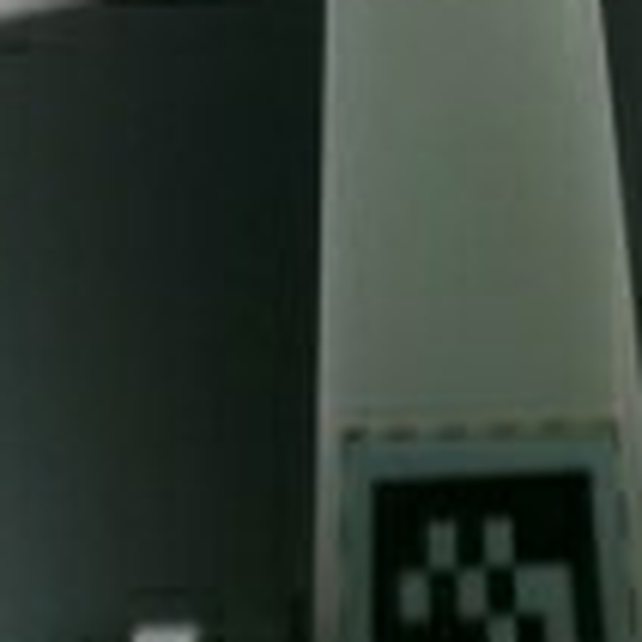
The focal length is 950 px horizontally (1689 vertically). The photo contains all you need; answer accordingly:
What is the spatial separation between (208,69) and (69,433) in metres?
0.12

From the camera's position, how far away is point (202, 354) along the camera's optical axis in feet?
1.17

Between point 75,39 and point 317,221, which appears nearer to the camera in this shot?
point 75,39

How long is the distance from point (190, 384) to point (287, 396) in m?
0.04

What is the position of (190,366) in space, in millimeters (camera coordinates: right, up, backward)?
(-47, -9, -357)

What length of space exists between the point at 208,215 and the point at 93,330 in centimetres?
5.3

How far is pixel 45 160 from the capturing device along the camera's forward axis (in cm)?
31.4

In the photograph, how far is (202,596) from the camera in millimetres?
420

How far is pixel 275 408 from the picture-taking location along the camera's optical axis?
0.37m

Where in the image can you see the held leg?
(481, 251)

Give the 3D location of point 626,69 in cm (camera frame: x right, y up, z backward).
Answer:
(9.8, 4.5, -29.7)

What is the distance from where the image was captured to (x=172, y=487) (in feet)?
1.27

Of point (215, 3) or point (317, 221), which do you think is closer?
point (215, 3)

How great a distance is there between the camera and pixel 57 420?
0.37 meters

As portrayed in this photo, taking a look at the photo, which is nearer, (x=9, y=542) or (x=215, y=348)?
(x=215, y=348)

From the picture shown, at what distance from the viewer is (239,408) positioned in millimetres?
368

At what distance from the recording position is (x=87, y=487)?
0.39 m

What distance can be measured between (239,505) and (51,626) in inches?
3.61
